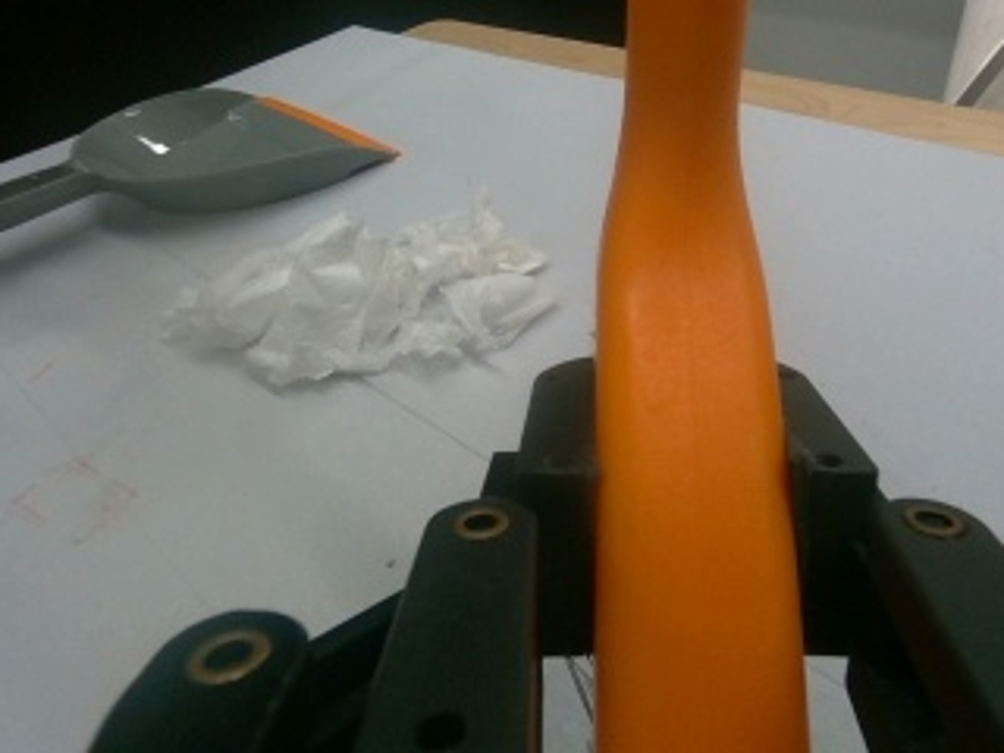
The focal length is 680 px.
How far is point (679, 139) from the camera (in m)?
0.09
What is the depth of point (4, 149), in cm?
49.8
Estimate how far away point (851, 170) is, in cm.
36.2
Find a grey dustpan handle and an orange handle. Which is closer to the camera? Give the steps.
Grey dustpan handle: at (20, 199), depth ≈ 37.1 cm
Orange handle: at (701, 644), depth ≈ 7.0 cm
Depths: 7.0 < 37.1
Closer to the camera: orange handle
